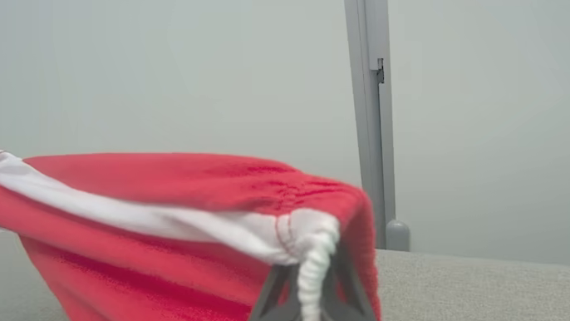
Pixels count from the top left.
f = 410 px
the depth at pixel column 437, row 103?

Approx. 0.590 m

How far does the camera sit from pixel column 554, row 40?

Approx. 0.503 m

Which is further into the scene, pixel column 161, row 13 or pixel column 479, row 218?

Pixel column 161, row 13

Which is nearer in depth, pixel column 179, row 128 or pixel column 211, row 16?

Pixel column 211, row 16

